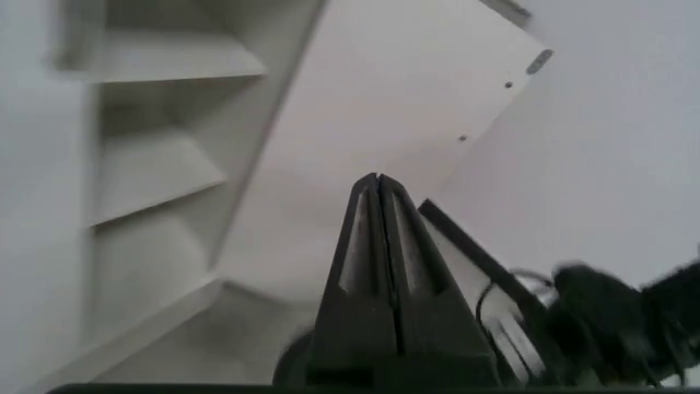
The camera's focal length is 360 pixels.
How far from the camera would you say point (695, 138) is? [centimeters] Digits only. 69.8
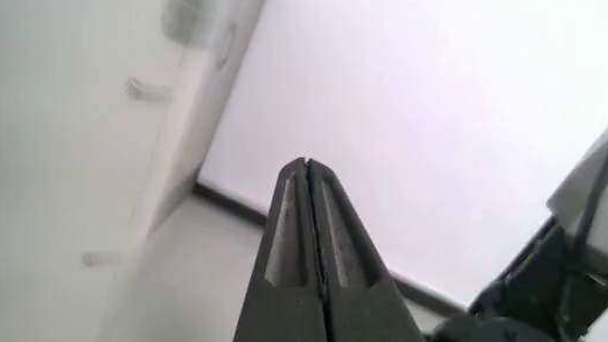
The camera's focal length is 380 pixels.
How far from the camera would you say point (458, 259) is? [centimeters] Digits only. 97.5
